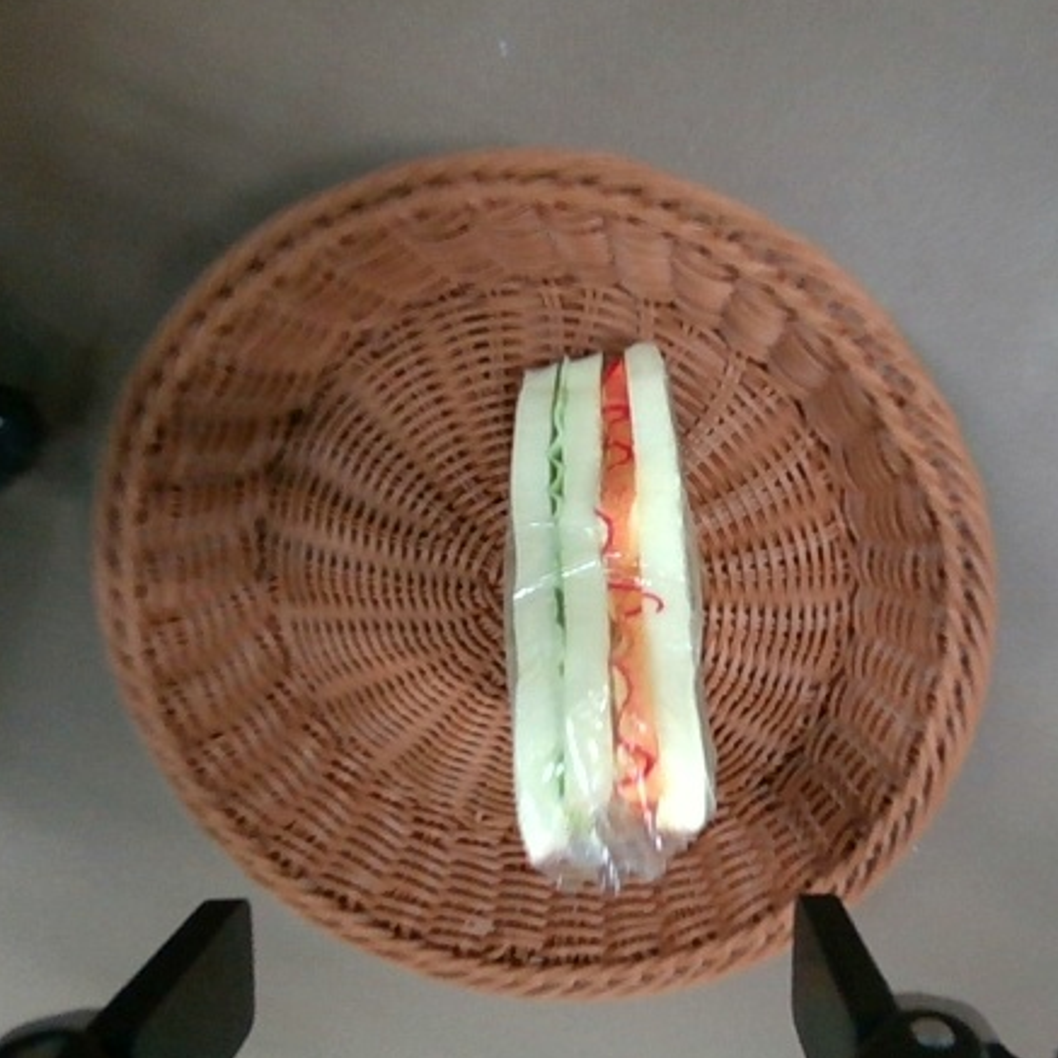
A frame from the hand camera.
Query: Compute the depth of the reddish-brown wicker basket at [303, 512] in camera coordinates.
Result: Roughly 0.327 m from the viewpoint.
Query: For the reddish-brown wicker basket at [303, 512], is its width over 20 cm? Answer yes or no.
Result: Yes
